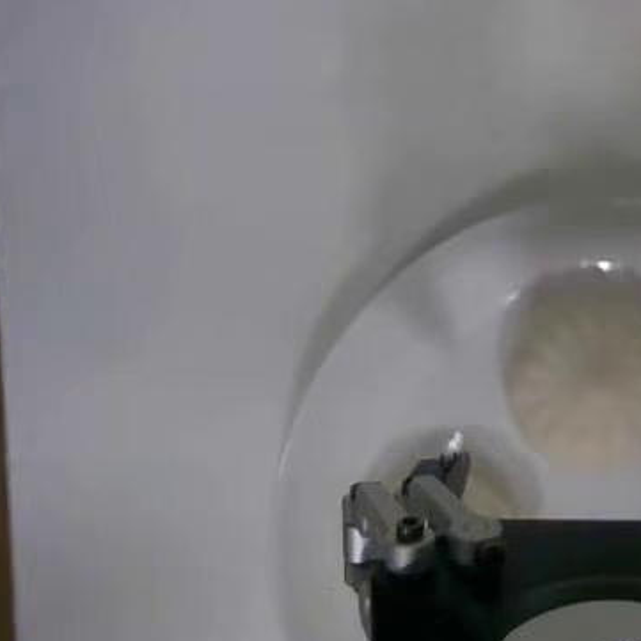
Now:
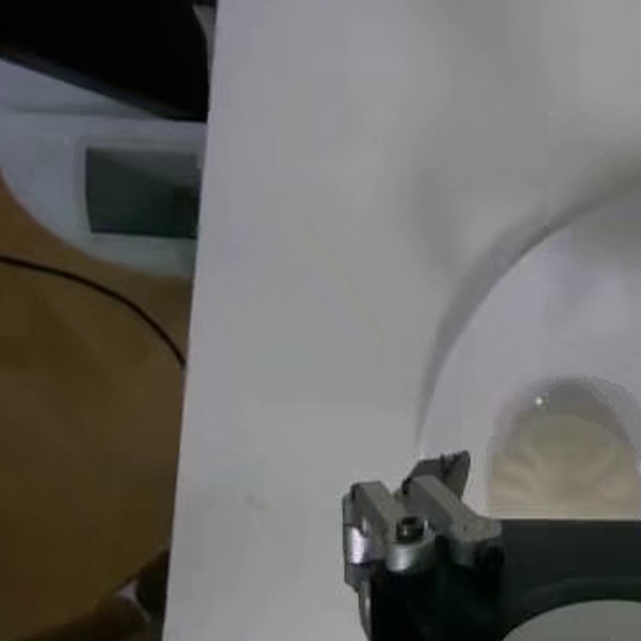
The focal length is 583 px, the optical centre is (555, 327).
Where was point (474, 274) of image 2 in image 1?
[320, 320]
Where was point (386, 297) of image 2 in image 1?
[222, 355]
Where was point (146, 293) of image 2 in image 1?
hidden
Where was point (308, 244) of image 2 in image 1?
[125, 303]
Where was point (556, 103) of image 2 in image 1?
[391, 119]
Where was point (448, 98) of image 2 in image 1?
[267, 122]
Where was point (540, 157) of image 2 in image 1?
[379, 181]
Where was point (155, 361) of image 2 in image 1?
hidden
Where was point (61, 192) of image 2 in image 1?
out of view
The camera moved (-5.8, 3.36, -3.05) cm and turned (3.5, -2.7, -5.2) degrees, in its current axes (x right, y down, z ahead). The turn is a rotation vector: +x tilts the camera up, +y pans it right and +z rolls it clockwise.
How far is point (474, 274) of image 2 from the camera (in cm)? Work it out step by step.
Match in image 1: (320, 320)
Lens distortion: small
With the camera's turn undone = (320, 320) rotated by (-3.5, 2.7, 5.2) degrees = (351, 336)
Parallax in x = 351 - 474 = -123 px
Pixels from centre = 351 - 555 = -204 px
Depth = (focal length * move right - pixels from centre * move ahead) / parallax = (583 * (-5.8) - (-204) * (-3.05)) / (-123) = (-3381.4 - 622.2) / (-123) = -4003.6 / (-123) = 32.5 cm
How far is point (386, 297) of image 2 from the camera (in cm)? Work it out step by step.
Match in image 1: (222, 355)
Lens distortion: small
With the camera's turn undone = (222, 355) rotated by (-3.5, 2.7, 5.2) degrees = (254, 361)
Parallax in x = 254 - 386 = -132 px
Pixels from centre = 254 - 555 = -301 px
Depth = (focal length * move right - pixels from centre * move ahead) / parallax = (583 * (-5.8) - (-301) * (-3.05)) / (-132) = (-3381.4 - 918.05) / (-132) = -4299.45 / (-132) = 32.6 cm
